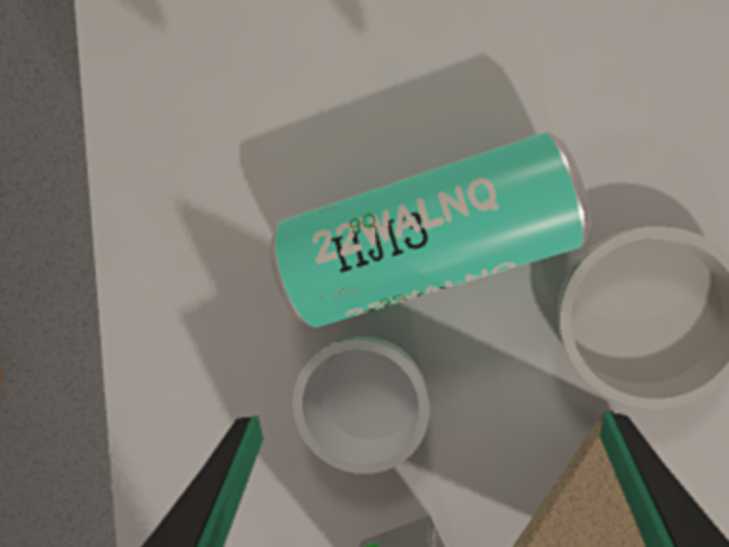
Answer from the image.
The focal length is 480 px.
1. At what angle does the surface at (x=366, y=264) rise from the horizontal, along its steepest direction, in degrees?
9°
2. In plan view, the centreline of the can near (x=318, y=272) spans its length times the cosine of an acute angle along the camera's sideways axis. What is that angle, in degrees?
19°
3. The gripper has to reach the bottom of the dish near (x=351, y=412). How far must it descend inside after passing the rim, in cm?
2 cm
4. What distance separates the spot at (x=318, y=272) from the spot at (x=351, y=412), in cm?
9 cm
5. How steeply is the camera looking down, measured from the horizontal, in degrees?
76°
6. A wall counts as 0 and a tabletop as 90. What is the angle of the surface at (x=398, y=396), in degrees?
90°
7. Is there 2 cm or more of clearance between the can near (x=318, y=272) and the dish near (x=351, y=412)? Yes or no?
no
